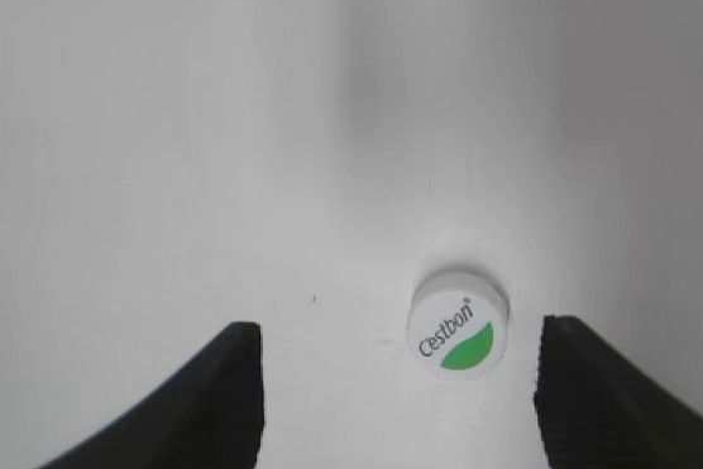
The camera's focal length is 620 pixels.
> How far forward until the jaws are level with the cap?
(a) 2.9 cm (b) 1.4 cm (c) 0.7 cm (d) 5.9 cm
(d)
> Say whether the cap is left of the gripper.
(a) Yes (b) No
(b)
